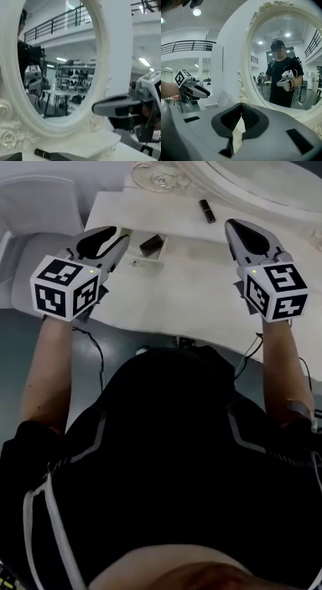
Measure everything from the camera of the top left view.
Distance from point (x=14, y=81) to point (x=79, y=123)? Give it in mm. No need to be exact. Just the number. 351
Which object, point (x=14, y=81) or point (x=104, y=24), has more distance to the camera? point (x=104, y=24)
What distance separates point (x=122, y=146) from point (x=97, y=114)? Give it in mm. No need to be exact. Just the number. 599
Estimate the camera's range to point (x=79, y=123). Give it in mm. No need to be exact. Just the number. 494
What distance separates point (x=97, y=114) from the camera? Give it in mm. No need to be exact. Just the number. 261
Given point (x=17, y=140) and point (x=101, y=36), return the one closer to the camera. point (x=17, y=140)
Based on this photo, what's the distance between point (x=104, y=24) and point (x=101, y=36)? Give it in mm. No need to be exact. Just the number. 64
